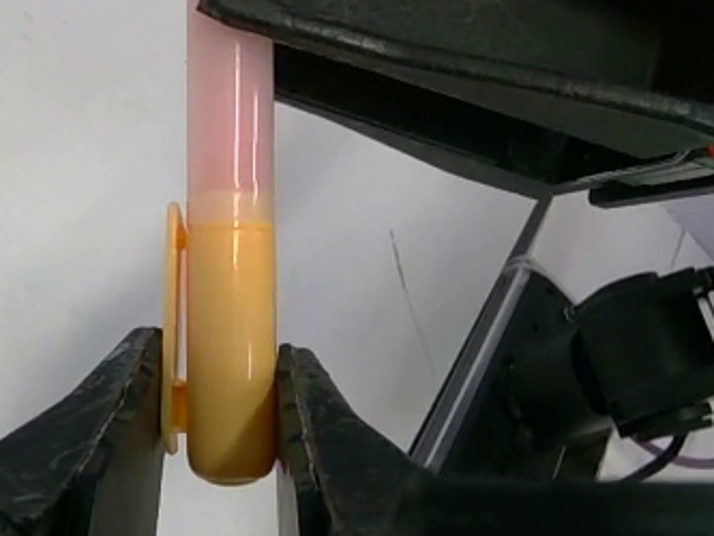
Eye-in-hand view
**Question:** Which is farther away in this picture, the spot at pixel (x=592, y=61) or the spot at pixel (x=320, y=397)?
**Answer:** spot at pixel (x=592, y=61)

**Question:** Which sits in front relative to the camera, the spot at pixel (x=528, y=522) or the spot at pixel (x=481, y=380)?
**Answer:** spot at pixel (x=528, y=522)

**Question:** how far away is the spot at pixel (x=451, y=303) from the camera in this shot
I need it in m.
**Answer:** 0.58

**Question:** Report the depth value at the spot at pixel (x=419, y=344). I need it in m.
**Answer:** 0.55

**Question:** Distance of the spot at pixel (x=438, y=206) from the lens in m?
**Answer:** 0.61

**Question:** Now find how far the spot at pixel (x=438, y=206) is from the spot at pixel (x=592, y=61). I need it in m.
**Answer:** 0.47

